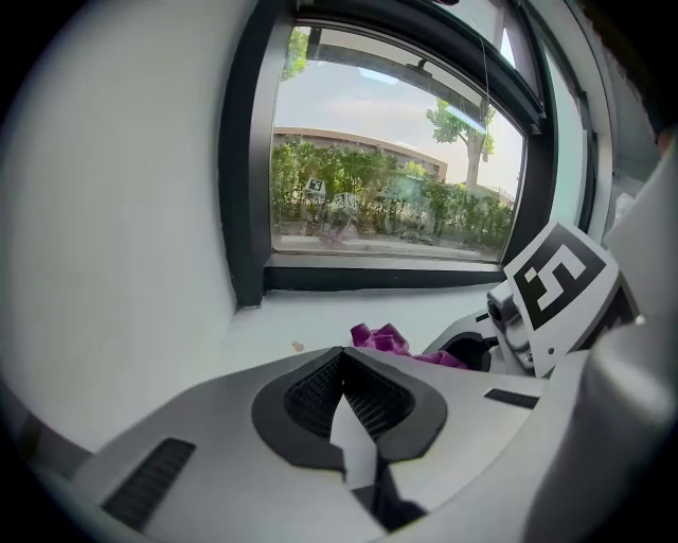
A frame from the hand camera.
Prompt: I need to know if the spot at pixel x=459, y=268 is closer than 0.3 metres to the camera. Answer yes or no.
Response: No.

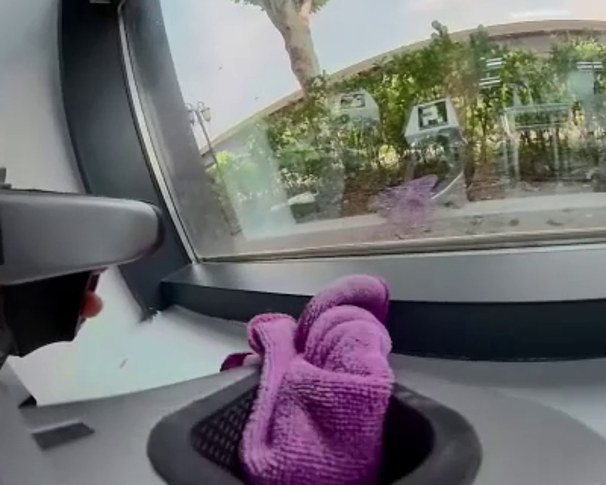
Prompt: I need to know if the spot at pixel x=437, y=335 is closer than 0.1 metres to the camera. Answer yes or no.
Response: No.

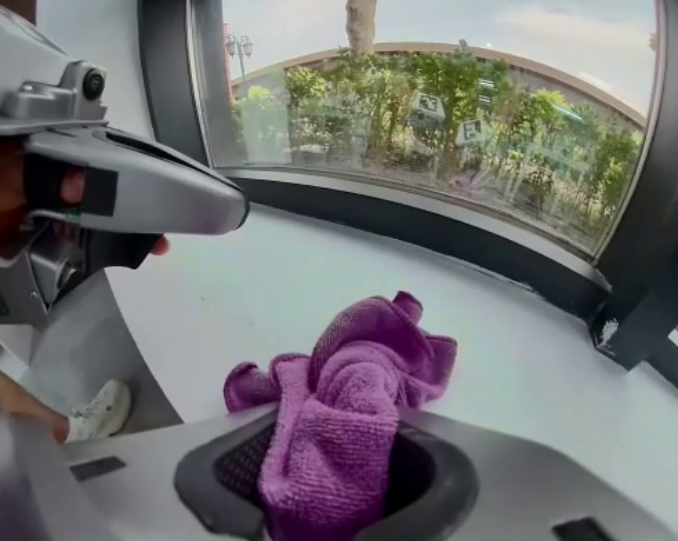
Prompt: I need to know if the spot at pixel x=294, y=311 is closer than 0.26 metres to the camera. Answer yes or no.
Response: Yes.

